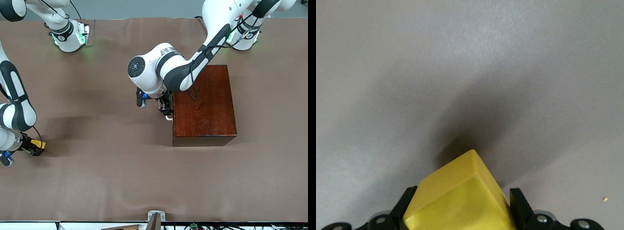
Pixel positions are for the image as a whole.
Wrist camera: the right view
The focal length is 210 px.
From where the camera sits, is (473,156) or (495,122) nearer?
(473,156)

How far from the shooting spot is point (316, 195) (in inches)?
6.92

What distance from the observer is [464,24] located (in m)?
0.152

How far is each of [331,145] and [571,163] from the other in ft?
0.639

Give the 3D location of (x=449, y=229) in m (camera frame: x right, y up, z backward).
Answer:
(-0.012, -0.065, -0.118)

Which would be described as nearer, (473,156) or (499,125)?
(473,156)

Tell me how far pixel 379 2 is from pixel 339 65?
54 mm

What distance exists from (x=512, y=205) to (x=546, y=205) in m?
0.056

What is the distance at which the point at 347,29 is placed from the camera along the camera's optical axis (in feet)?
0.499

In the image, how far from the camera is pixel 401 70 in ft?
0.517

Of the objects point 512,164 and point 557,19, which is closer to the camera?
point 557,19

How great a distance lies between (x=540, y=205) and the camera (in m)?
0.178

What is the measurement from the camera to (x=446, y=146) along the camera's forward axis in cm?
16.9

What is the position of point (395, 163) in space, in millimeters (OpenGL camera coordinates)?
(-60, -40, -171)

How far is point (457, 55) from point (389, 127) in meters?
0.077

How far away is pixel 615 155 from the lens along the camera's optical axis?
170mm

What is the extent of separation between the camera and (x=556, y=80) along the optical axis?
0.159 metres

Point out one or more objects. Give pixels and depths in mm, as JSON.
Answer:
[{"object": "block", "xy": [461, 210], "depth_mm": 117}]
